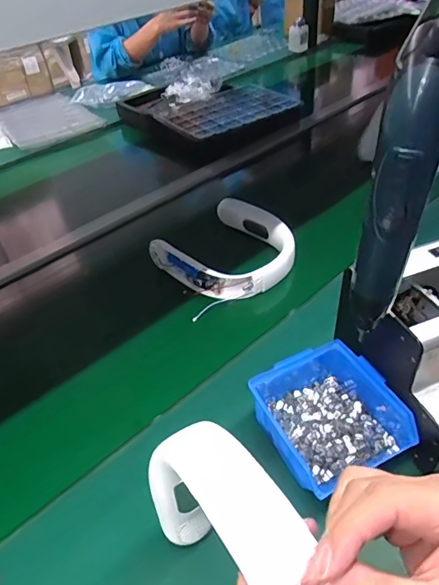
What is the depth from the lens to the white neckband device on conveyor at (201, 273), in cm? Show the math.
Edge pixels: (148, 248), (295, 248)
Actual size across the view ≈ 24.1 cm
Apparent size = 295 - 148 = 147 px
Focal length ≈ 450 px
Depth = focal length * actual size / apparent size = 450 * 24.1 / 147 = 73.8 cm
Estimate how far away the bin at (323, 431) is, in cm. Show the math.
Edge pixels: (305, 350), (376, 467)
Actual size across the view ≈ 14.6 cm
Apparent size = sqrt((376 - 305)^2 + (467 - 350)^2) = 137 px
Depth = focal length * actual size / apparent size = 450 * 14.6 / 137 = 48.0 cm
